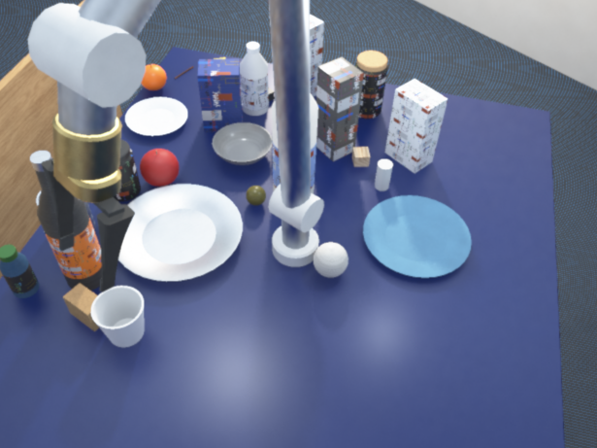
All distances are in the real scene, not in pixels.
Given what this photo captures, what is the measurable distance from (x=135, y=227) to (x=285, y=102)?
49.5 centimetres

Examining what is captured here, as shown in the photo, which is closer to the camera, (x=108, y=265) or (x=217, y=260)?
(x=108, y=265)

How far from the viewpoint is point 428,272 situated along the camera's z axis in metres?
1.157

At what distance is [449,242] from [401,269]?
0.134m

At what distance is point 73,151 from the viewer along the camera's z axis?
583mm

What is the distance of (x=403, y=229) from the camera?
1.241 m

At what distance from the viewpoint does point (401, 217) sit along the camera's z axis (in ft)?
4.150

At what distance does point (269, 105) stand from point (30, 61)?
1.895 ft

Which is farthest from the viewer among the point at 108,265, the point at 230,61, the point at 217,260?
the point at 230,61

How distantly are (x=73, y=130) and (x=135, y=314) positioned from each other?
0.565 metres

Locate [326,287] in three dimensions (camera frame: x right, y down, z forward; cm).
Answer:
(5.4, 12.0, 114.5)

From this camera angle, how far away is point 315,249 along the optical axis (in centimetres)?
116.6

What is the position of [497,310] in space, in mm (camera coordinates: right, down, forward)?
(374, 162, 1117)

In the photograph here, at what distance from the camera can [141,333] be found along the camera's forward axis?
3.457 feet

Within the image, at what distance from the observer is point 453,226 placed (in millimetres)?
1240

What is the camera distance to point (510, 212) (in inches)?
50.65

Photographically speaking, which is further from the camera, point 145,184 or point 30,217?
point 30,217
